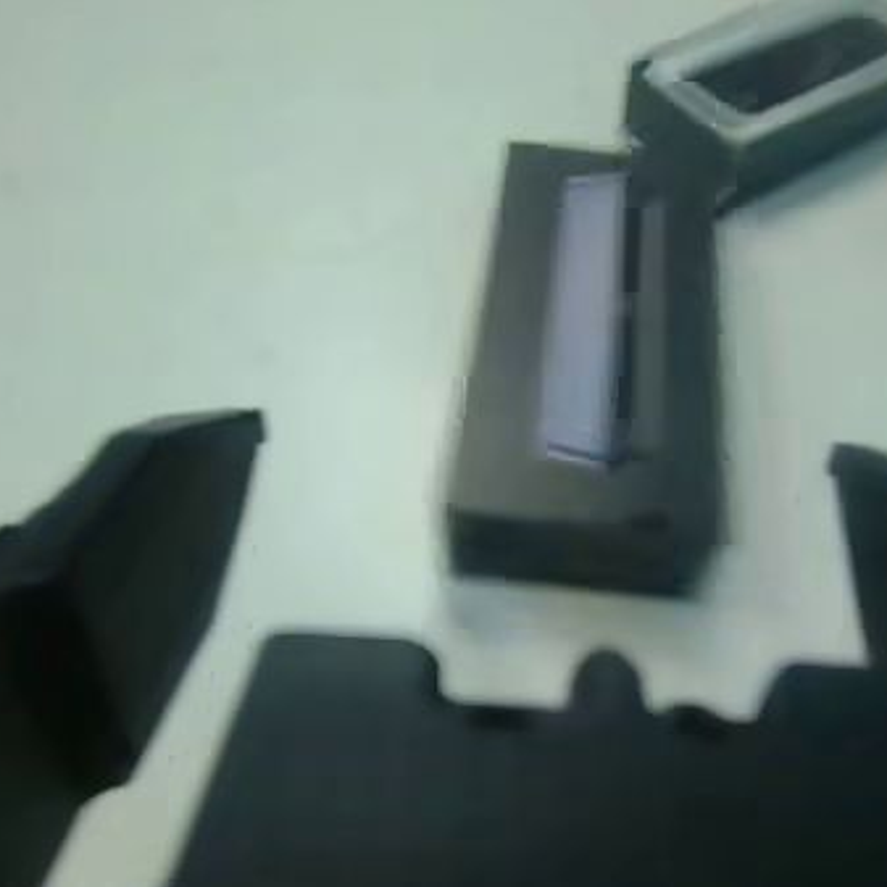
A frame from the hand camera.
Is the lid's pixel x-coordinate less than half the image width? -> no
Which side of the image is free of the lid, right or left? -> left
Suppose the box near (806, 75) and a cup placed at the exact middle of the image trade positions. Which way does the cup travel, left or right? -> right
